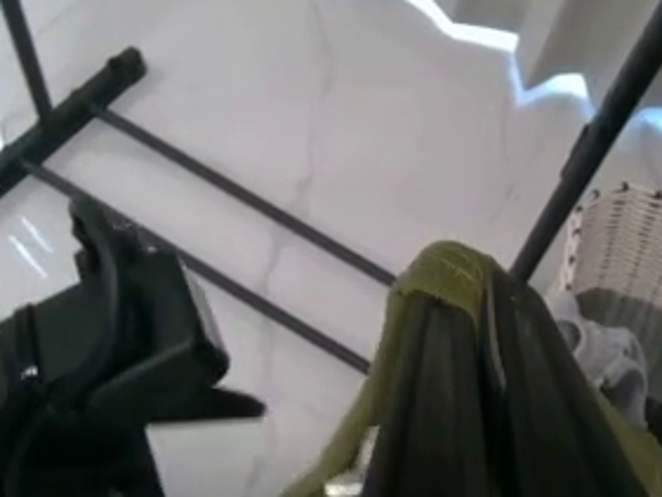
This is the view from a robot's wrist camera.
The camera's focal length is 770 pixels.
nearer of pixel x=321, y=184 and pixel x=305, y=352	Pixel x=305, y=352
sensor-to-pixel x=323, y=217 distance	4 feet
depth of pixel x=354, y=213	4 feet
